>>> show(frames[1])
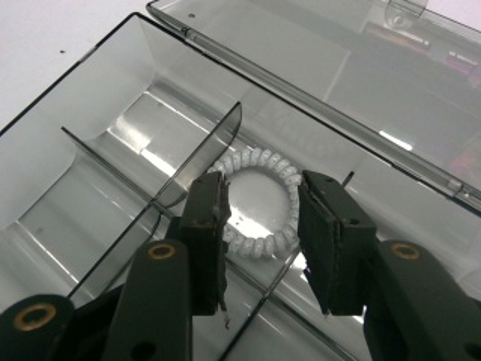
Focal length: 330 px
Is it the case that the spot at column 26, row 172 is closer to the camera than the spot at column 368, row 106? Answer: yes
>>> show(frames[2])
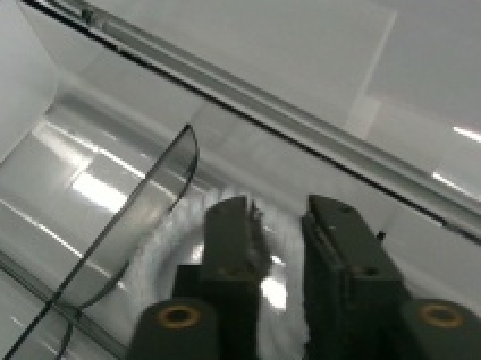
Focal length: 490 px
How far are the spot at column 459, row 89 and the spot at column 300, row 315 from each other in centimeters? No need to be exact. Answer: 10 cm
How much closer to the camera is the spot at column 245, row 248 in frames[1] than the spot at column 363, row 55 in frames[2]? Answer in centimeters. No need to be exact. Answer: 3 cm
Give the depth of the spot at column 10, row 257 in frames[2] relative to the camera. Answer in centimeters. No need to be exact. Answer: 15 cm
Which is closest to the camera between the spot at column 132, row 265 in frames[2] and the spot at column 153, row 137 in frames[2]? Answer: the spot at column 132, row 265 in frames[2]
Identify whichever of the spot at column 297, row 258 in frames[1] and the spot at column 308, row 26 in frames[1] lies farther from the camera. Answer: the spot at column 308, row 26 in frames[1]
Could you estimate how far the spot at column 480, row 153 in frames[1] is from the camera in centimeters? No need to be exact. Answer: 16 cm
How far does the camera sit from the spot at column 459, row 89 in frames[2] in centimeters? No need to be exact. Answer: 17 cm
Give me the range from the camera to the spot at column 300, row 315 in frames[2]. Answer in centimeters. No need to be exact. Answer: 12 cm
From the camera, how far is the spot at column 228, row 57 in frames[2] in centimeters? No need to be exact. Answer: 18 cm
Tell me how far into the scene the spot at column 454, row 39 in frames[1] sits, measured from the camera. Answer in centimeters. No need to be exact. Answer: 19 cm
